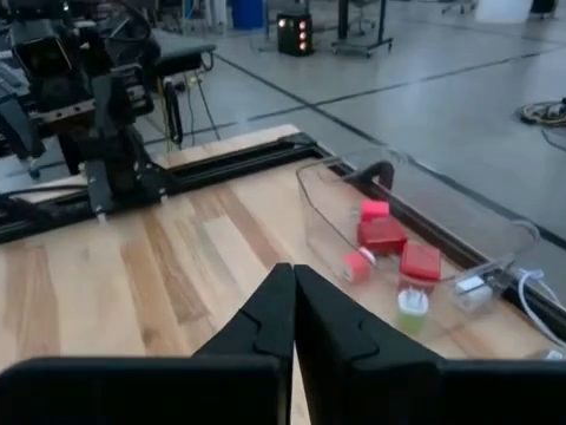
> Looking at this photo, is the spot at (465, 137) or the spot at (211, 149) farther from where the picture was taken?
the spot at (465, 137)
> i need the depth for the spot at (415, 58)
~15.5 ft
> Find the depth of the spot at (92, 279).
~1.7 ft
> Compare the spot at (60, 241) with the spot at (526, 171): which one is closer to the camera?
the spot at (60, 241)
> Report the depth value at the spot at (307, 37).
~16.2 ft
